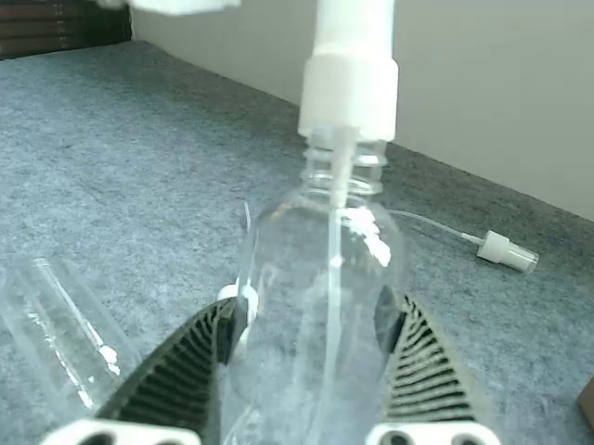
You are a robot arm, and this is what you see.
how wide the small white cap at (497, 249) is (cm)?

1.8

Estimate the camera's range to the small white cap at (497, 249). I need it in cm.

32.8

